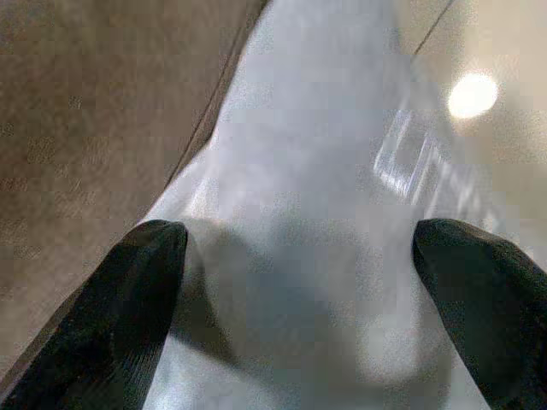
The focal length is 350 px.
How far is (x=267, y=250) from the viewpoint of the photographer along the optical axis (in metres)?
0.096

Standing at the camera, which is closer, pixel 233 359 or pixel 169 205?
pixel 233 359

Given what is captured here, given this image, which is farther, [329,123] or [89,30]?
[89,30]

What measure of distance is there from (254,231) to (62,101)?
12.4cm

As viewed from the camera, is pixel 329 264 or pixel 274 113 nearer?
pixel 329 264

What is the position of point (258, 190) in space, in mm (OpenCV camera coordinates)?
(-4, -3, 103)

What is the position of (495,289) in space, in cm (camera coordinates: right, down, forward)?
(4.7, 1.8, 7.2)

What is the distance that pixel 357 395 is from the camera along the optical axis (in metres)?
0.092

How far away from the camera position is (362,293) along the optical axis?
0.096 m

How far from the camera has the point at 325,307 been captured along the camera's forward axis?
9.4 cm

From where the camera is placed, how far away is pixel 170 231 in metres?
0.088

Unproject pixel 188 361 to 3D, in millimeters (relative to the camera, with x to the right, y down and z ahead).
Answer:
(-21, 41, 89)

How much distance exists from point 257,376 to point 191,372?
0.66 inches

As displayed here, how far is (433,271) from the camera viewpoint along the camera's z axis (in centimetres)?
9.2

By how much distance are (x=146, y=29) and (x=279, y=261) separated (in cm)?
13.5

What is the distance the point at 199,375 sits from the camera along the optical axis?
0.289 feet

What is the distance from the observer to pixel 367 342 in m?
0.093

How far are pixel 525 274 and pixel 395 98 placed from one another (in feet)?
0.240

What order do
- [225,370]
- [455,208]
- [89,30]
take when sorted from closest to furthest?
[225,370] → [455,208] → [89,30]

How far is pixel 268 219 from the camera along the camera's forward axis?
99 mm

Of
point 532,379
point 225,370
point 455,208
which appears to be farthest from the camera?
point 455,208

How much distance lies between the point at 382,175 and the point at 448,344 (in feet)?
0.168

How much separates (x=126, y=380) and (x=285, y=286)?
0.043 meters
